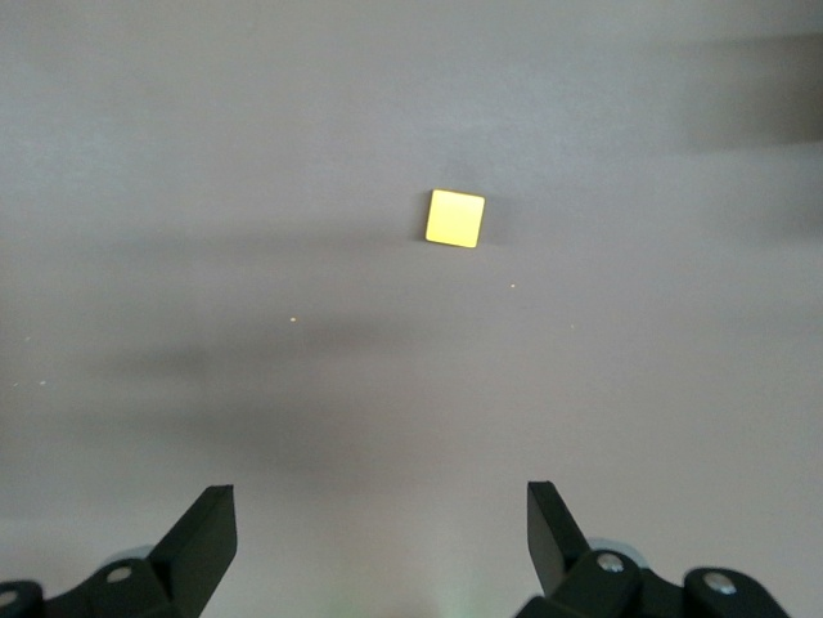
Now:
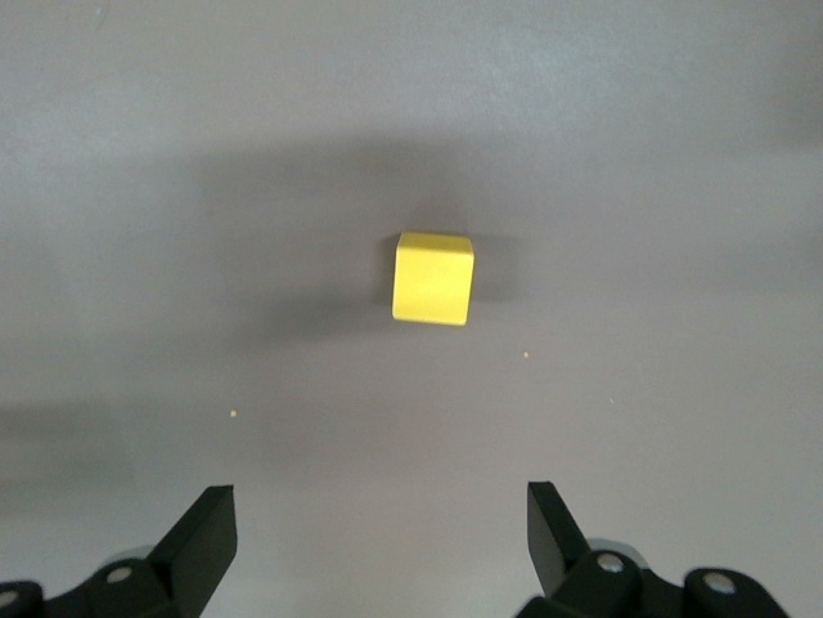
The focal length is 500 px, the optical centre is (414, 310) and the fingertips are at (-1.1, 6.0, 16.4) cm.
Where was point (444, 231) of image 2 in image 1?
[464, 191]
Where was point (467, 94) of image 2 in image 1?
[483, 100]
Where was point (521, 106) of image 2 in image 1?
[520, 110]
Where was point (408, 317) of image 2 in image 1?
[434, 240]
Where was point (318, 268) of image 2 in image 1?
[370, 209]
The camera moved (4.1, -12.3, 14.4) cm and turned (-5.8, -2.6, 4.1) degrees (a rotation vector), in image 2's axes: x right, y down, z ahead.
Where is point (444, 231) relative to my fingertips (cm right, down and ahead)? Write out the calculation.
In image 1: (464, 191)
Lens distortion: small
Corrected for the turn = (464, 191) rotated by (5.8, 2.6, -4.1) degrees = (478, 131)
Disparity in y = 131 - 231 = -100 px
Pixels from centre = 131 - 310 = -179 px
Depth = (focal length · move down - pixels from centre · move ahead) / disparity = (500 · (-12.3) - (-179) · 14.4) / (-100) = (-6150 - (-2577.6)) / (-100) = -3572.4 / (-100) = 35.7 cm
Right of the camera = (x - centre x) · depth / focal length = (444 - 414) · 35.7 / 500 = 2.1 cm
Down from the camera = (y - centre y) · depth / focal length = (231 - 310) · 35.7 / 500 = -5.6 cm
From the fingertips = (right, down, depth) - fingertips = (2.1, -5.6, 35.7) - (-1.1, 6.0, 16.4) = (3.2, -11.6, 19.3) cm
If I closed now, would that point be between the fingertips? no
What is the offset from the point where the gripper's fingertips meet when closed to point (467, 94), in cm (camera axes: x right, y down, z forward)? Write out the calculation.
In image 1: (483, 100)
Lens distortion: small
Corrected for the turn = (483, 100) rotated by (5.8, 2.6, -4.1) degrees = (492, 30)
Disparity in y = 30 - 94 = -64 px
Pixels from centre = 30 - 310 = -280 px
Depth = (focal length · move down - pixels from centre · move ahead) / disparity = (500 · (-12.3) - (-280) · 14.4) / (-64) = (-6150 - (-4032)) / (-64) = -2118 / (-64) = 33.1 cm
Right of the camera = (x - centre x) · depth / focal length = (467 - 414) · 33.1 / 500 = 3.5 cm
Down from the camera = (y - centre y) · depth / focal length = (94 - 310) · 33.1 / 500 = -14.3 cm
From the fingertips = (right, down, depth) - fingertips = (3.5, -14.3, 33.1) - (-1.1, 6.0, 16.4) = (4.6, -20.3, 16.7) cm
If I closed now, would that point be between the fingertips? no
